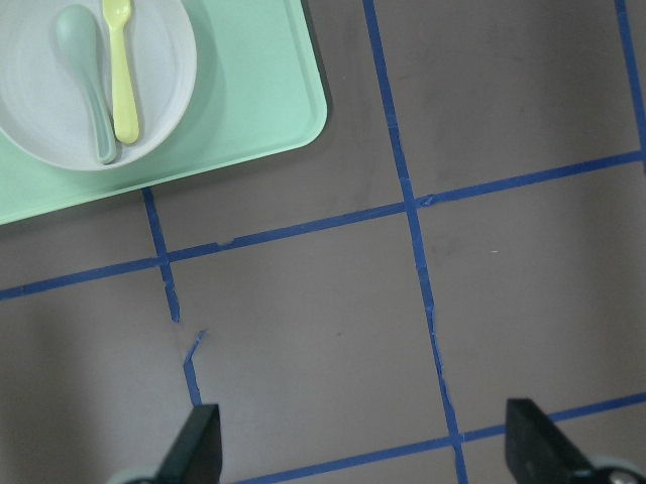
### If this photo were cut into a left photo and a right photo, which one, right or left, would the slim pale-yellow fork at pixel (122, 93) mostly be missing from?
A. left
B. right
B

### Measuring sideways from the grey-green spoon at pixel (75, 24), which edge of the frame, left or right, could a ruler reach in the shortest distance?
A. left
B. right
A

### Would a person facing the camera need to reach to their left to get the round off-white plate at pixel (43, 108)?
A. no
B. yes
A

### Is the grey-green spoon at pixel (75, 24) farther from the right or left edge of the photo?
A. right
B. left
A

